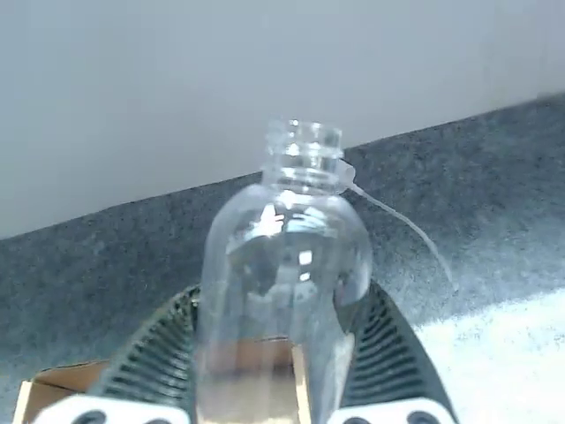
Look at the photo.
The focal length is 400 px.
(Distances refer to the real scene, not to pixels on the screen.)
The distance from the spot at pixel (207,332) to the spot at pixel (64,170) is 21.6 cm.
From the viewpoint of this photo, the spot at pixel (132,262) is 29.2 cm away.
The spot at pixel (57,244) appears at a camera distance of 31.3 cm.
Going straight from the spot at pixel (57,244) to the spot at pixel (407,195) covers 27.0 cm.
The range from the camera to the spot at pixel (407,195) is 28.3 cm.
From the viewpoint of this photo, the spot at pixel (207,332) is 11.9 cm away.
In the real scene, the spot at pixel (132,262) and the spot at pixel (421,200) are separated by 21.3 cm, point to point.
